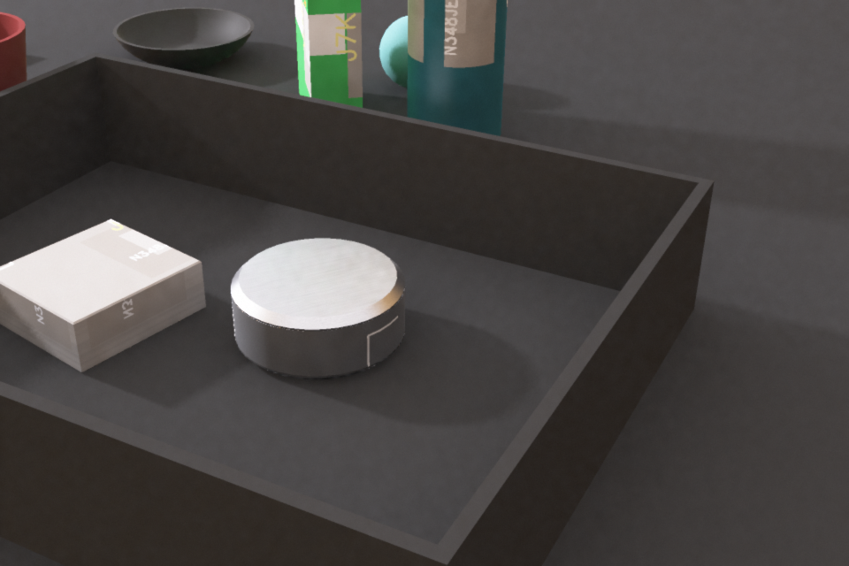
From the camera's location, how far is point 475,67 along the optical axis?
73.0 cm

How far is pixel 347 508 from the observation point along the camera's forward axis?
45.0cm

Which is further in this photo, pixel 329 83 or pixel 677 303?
pixel 329 83

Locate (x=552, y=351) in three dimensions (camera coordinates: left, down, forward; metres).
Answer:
(-0.063, 0.034, 0.551)

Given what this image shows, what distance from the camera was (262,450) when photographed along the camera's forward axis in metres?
0.482

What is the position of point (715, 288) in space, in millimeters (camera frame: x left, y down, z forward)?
(-160, 3, 612)

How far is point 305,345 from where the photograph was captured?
0.513m

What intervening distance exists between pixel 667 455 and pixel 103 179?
1.354 feet

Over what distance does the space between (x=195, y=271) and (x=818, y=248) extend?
1.177 ft

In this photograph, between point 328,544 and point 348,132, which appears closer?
point 328,544

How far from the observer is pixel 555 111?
32.87 inches

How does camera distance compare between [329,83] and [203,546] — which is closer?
[203,546]

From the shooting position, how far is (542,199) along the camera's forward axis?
59.9 cm

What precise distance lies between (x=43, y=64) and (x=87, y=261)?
0.411 metres

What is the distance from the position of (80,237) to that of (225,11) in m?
0.422

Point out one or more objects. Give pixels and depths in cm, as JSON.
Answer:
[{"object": "box", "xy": [98, 293], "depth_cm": 53.9}, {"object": "bowl", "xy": [184, 35], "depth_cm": 95.5}]

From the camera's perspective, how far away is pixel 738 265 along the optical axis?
634 mm

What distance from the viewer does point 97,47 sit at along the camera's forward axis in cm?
95.1
